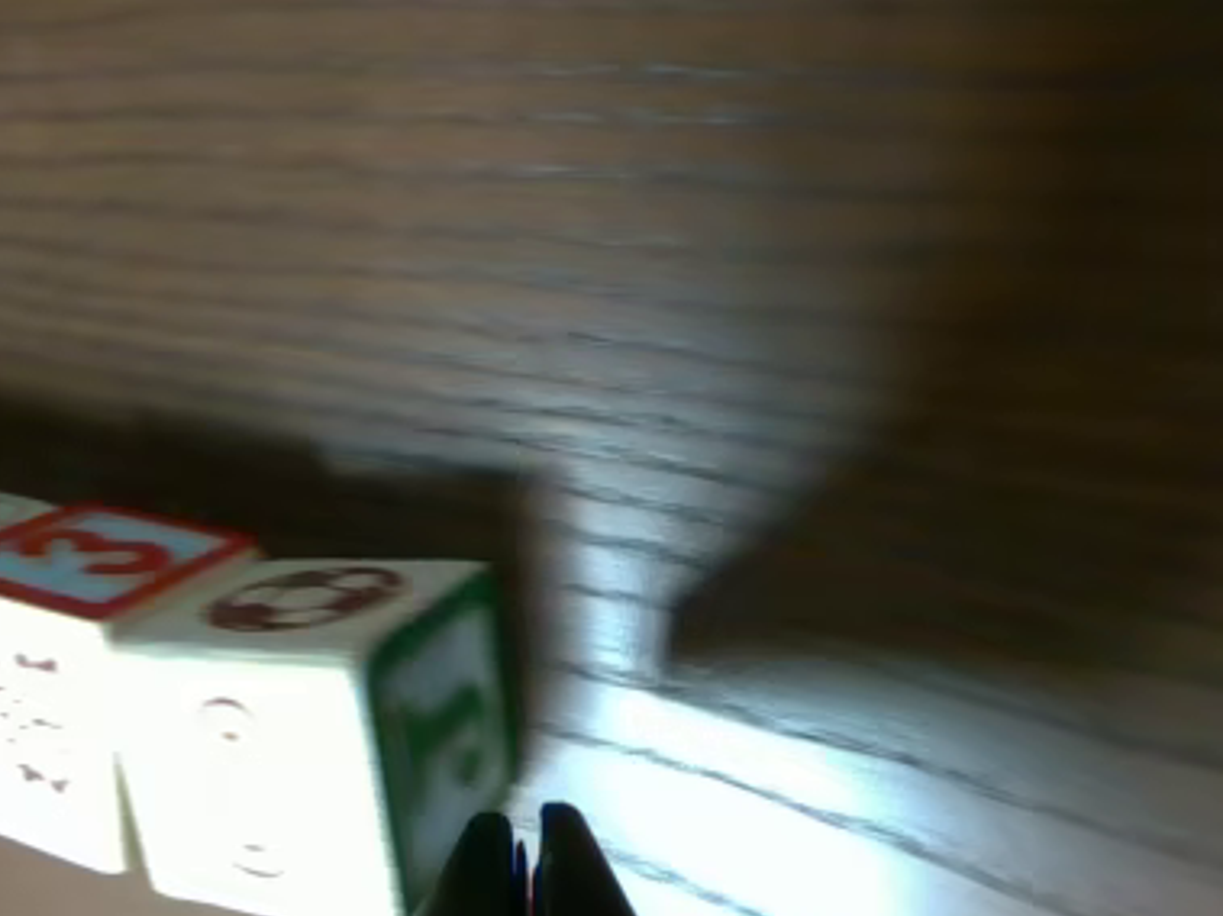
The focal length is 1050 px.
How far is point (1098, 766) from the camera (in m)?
0.10
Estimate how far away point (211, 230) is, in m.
0.12
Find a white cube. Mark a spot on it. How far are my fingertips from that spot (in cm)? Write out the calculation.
Where the fingertips would meet: at (504, 899), depth ≈ 9.5 cm
White cube: at (317, 746), depth ≈ 9.5 cm
Ahead = object depth − fingertip depth = 9.5 − 9.5 = 0.0 cm
Right of the fingertips ≈ -1.7 cm
Down from the fingertips ≈ -1.4 cm
Total distance = √(ahead² + right² + down²) = √(0.0² + (-1.7)² + (-1.4)²) = 2.2 cm
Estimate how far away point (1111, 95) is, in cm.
8.4
